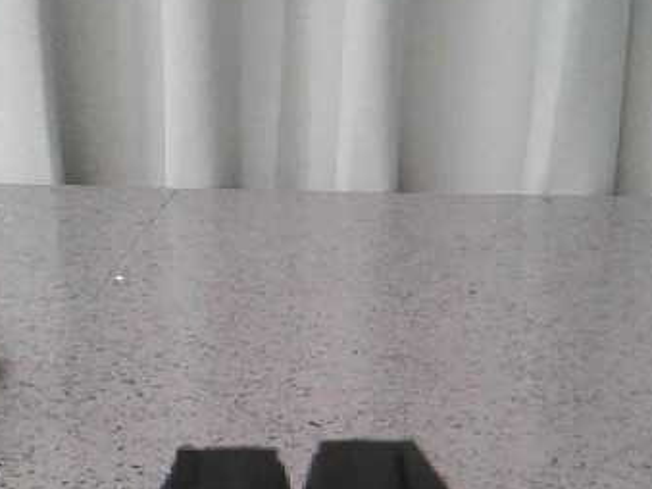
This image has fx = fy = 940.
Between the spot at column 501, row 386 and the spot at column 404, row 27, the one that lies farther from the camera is the spot at column 404, row 27.
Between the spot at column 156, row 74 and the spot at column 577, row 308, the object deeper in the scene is the spot at column 156, row 74.
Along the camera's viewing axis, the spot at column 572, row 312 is 490 mm out.
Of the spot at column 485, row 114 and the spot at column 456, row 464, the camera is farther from the spot at column 485, row 114.
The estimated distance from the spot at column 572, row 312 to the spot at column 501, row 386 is 98 mm.
